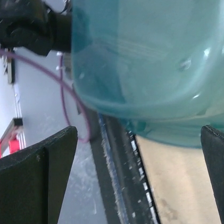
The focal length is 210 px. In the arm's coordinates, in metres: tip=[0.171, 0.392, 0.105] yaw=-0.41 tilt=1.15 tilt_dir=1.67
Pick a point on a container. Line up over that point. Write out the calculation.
Container: at (179, 46)
Spot straight below the gripper: (206, 123)
Offset right in the image ≈ -0.031 m
Offset up in the image ≈ 0.087 m
Image right, in the arm's axes = (cos(yaw), sin(yaw)) = (cos(-0.41), sin(-0.41)) = (0.917, -0.399)
Image up, in the arm's axes = (-sin(yaw), cos(yaw)) = (0.399, 0.917)
Move = offset right × image right + offset up × image up = -0.031 × (0.917, -0.399) + 0.087 × (0.399, 0.917) = (0.006, 0.092) m
New position = tip + move = (0.171, 0.392) + (0.006, 0.092) = (0.177, 0.484) m
Length of the move = √(0.006² + 0.092²) = 0.092 m
Lined up before moving (within 0.02 m)? 0.092 ≥ 0.02, so no
